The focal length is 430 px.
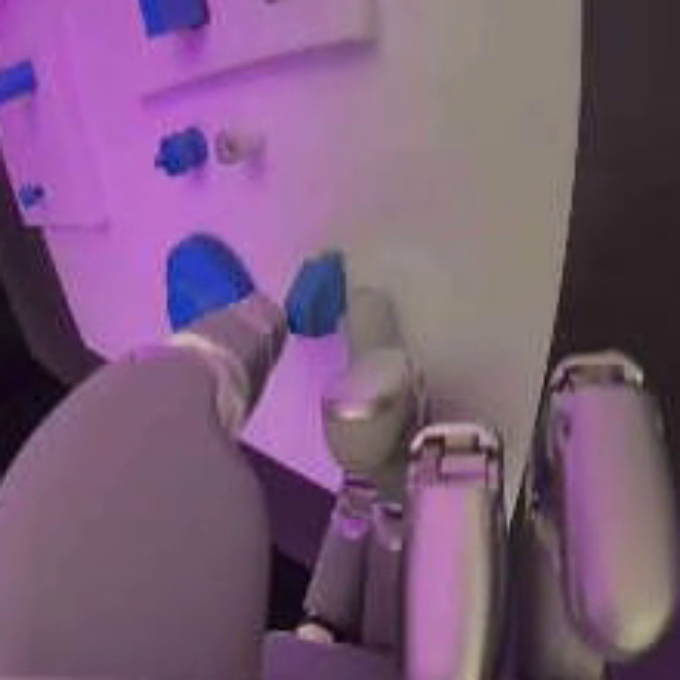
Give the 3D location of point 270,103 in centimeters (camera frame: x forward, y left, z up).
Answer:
(13.4, 2.2, 6.5)

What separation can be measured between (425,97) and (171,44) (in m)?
0.096

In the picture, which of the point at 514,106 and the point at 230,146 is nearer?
the point at 514,106

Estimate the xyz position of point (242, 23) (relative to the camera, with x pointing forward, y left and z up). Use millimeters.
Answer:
(117, 28, 81)

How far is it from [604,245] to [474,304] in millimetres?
42

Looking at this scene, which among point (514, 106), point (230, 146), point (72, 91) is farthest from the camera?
point (72, 91)

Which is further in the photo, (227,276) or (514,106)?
(227,276)

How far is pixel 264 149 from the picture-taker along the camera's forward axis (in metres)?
0.144

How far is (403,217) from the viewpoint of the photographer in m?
0.128

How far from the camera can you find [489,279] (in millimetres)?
121

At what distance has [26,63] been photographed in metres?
0.181

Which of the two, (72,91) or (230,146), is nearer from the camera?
(230,146)

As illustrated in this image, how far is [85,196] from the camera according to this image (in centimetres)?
22.4

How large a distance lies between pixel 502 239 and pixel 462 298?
0.069 feet

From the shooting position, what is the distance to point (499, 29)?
0.090m

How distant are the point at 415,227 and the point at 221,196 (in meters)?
0.085

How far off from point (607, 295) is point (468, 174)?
0.046m

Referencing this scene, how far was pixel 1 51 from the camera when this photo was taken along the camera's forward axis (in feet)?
0.718

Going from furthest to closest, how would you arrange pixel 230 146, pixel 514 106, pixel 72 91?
1. pixel 72 91
2. pixel 230 146
3. pixel 514 106

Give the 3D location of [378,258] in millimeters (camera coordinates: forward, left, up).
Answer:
(140, -13, 22)

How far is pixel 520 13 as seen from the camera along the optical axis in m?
0.085

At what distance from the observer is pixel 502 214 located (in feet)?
0.364

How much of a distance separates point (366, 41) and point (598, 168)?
0.218 feet
